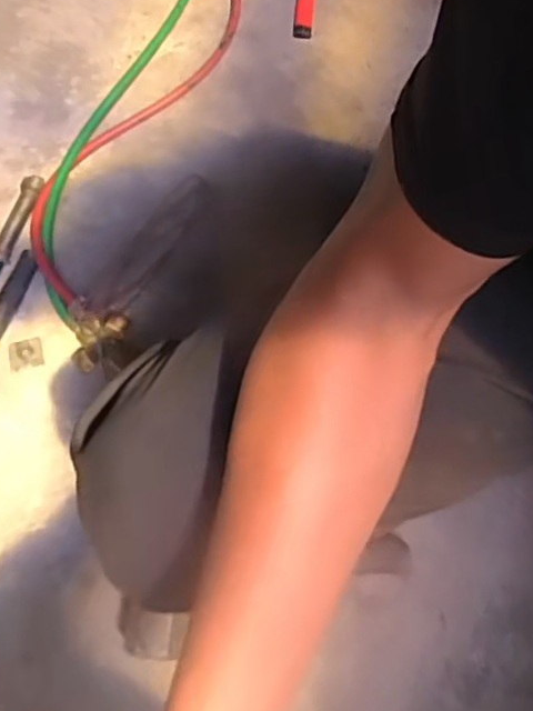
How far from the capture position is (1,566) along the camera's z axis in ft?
2.42

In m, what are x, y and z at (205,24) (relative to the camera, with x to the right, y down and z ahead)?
(-0.080, -0.432, 0.890)

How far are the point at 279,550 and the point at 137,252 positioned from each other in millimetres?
533

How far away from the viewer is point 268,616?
1.099ft

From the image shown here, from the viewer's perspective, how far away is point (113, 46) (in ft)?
2.90

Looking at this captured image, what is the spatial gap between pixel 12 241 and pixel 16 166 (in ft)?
0.37

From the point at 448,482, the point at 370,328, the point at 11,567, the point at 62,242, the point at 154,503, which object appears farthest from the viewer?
the point at 62,242

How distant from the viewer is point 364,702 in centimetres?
70.2

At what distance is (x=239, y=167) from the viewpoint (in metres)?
0.84

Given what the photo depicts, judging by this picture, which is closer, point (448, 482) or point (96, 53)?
point (448, 482)

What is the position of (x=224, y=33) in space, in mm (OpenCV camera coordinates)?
(-54, -414, 876)

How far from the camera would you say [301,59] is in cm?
88.0

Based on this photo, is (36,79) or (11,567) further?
(36,79)

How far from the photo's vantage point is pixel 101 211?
823 millimetres

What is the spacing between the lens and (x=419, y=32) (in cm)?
87.7

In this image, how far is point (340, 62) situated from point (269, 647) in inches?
29.22

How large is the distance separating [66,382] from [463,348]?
1.540 feet

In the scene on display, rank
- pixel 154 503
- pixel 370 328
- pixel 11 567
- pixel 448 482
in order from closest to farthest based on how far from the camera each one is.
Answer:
pixel 370 328 < pixel 154 503 < pixel 448 482 < pixel 11 567

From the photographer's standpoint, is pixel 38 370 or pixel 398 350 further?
pixel 38 370

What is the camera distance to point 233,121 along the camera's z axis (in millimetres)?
851

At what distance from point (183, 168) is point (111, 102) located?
0.423 ft

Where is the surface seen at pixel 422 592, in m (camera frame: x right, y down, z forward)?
(0.147, 0.215, 0.719)

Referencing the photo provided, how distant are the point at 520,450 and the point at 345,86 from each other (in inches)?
22.23
